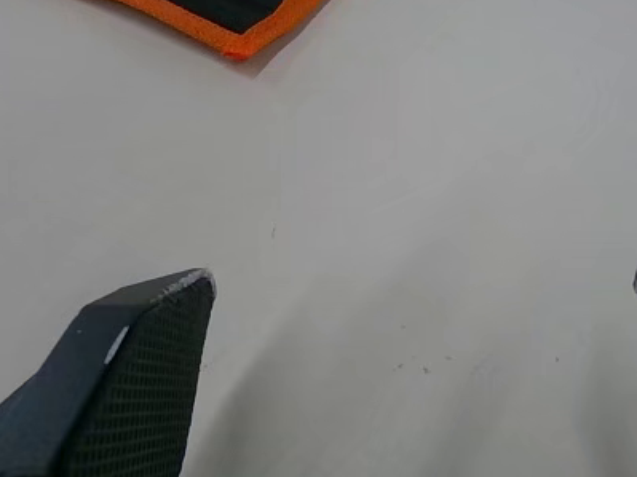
1. Which is the more faraway one, the surface at column 152, row 359 or the surface at column 225, row 463? Tell me briefly.
Looks like the surface at column 225, row 463.
2. Find the depth of the surface at column 556, row 390. Tell me briefly.
Roughly 126 millimeters.
3. Estimate the distance between the camera and the surface at column 388, row 329. Tell me briefly.
About 134 millimeters from the camera.
4. What is the depth value of the surface at column 179, row 182? Tell me briefly.
About 157 millimeters.
5. I'd like the distance from the camera to the surface at column 344, row 340. Tell me briefly.
It's 133 millimeters away.
